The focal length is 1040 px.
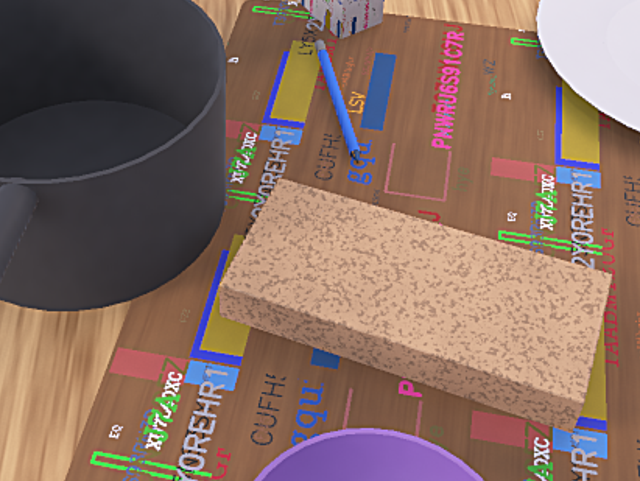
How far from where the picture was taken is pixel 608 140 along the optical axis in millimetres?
750

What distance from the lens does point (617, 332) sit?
63.9 centimetres

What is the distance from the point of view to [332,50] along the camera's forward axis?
80.7cm

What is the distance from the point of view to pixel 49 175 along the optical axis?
70.0cm

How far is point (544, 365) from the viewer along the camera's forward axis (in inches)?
22.93

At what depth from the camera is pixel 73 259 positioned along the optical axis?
593 mm

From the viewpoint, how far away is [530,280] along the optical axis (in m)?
0.621

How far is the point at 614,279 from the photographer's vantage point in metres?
0.666

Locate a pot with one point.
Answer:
(44,117)
